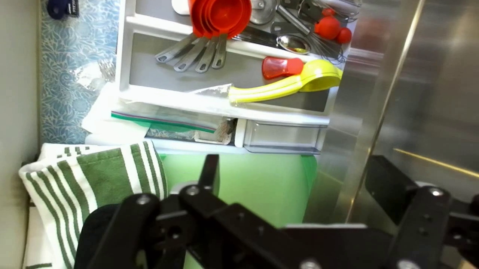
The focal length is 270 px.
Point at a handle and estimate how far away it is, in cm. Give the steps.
Position in the image: (170, 52)
Endpoints: (157, 60), (196, 37)
Size in the image = √((196 - 157)² + (60 - 37)²) = 45 px
Actual size ≈ 7.6 cm
Distance = focal length × actual size / size in the image = 270 × 7.6 / 45 = 45.6 cm
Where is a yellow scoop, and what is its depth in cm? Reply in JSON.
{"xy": [318, 77], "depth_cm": 48.8}
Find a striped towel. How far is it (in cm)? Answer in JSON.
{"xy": [82, 180], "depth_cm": 37.3}
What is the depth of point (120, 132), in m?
0.450
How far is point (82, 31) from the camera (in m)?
0.399
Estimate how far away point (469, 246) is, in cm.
11.2
